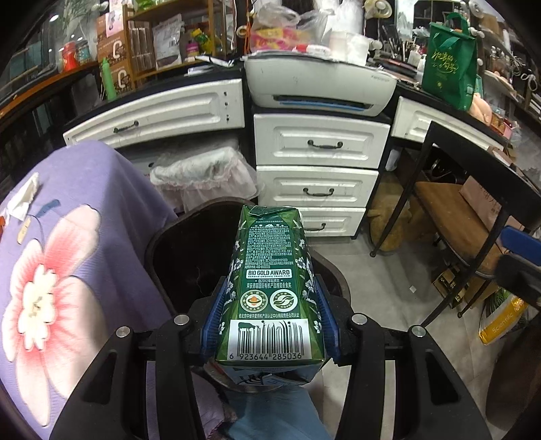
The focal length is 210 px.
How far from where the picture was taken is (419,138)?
0.55 m

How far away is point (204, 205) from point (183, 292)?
18.8 centimetres

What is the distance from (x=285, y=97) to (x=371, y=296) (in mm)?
795

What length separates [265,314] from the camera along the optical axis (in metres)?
0.08

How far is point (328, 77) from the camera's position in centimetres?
39.8

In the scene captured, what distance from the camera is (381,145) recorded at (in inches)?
22.66

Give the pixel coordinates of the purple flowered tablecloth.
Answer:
[61, 257]

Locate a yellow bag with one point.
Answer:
(500, 318)

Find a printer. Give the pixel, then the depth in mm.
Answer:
[321, 85], 421 mm

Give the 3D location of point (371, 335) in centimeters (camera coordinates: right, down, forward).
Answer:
(3.8, 4.1, 6.5)

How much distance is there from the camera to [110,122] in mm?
474

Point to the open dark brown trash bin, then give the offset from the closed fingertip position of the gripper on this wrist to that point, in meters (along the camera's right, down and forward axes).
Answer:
(189,257), offset (-0.162, 0.026, 0.259)

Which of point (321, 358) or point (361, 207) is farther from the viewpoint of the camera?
point (361, 207)

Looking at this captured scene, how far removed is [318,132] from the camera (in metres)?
0.56

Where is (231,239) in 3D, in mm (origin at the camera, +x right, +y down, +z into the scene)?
(-81, 25, 414)

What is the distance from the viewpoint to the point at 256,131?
55.8 centimetres

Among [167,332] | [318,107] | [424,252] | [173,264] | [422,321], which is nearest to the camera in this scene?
[167,332]

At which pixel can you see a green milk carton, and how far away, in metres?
(271, 288), 0.093 metres

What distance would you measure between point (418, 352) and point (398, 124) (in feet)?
2.32

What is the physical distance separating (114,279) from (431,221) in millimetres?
730

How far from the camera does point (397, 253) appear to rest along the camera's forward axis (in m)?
0.91

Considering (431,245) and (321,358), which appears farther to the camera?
(431,245)

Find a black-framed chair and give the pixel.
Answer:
(473, 217)
